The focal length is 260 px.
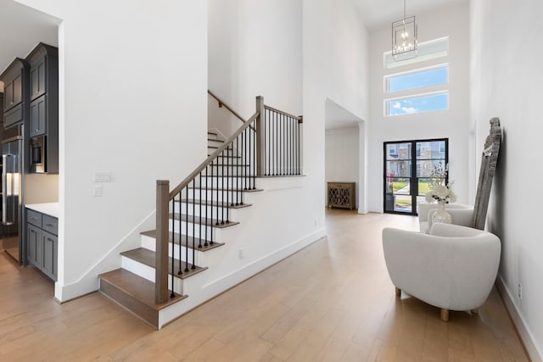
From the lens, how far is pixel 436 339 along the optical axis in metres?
2.06

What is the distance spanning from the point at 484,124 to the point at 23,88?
6.76m

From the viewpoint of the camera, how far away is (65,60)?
2.67 m

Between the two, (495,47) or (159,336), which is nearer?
(159,336)

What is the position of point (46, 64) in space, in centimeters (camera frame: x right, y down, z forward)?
(-258, -133, 297)

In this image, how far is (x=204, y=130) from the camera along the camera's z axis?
407cm

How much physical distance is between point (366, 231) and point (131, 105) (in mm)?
5152

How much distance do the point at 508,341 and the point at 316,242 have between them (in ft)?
10.1

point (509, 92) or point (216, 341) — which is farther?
point (509, 92)

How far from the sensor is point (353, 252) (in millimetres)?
4340

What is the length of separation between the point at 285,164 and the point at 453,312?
10.8ft

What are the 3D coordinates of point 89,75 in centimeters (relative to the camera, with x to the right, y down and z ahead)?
(-200, -115, 284)

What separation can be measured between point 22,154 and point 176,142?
77.1 inches

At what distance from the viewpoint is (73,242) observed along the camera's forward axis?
108 inches

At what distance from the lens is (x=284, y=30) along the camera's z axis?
16.4 ft

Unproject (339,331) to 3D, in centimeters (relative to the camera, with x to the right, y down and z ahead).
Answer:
(58, 127, 219)

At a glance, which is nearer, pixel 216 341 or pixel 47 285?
pixel 216 341

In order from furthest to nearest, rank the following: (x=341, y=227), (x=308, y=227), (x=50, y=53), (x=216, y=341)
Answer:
1. (x=341, y=227)
2. (x=308, y=227)
3. (x=50, y=53)
4. (x=216, y=341)

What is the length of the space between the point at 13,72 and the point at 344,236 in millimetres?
6079

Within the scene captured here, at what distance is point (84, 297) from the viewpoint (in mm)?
2779

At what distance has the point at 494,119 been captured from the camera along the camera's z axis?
10.2 feet

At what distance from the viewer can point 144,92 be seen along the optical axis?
3316 mm

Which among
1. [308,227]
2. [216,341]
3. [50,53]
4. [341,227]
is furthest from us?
[341,227]
